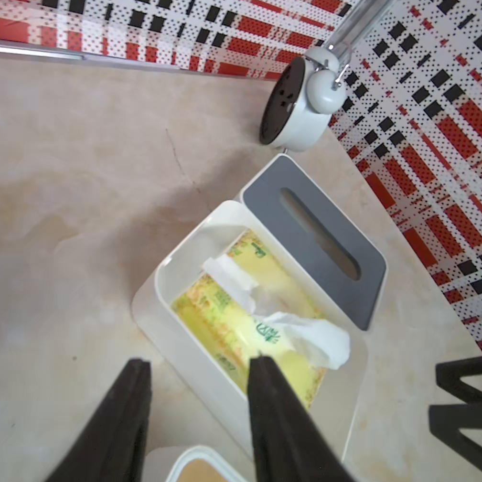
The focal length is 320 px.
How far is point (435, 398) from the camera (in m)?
0.378
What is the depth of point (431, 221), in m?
0.554
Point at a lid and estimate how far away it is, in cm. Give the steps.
Pixel: (311, 227)
Opposite edges: (260, 172), (377, 298)
Span in pixels = √((377 - 260)² + (298 - 172)²) = 172 px
Real span ≈ 17.2 cm
Distance = focal length × real span / span in pixels = 320 × 17.2 / 172 = 32.0 cm
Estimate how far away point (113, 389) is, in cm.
7.9
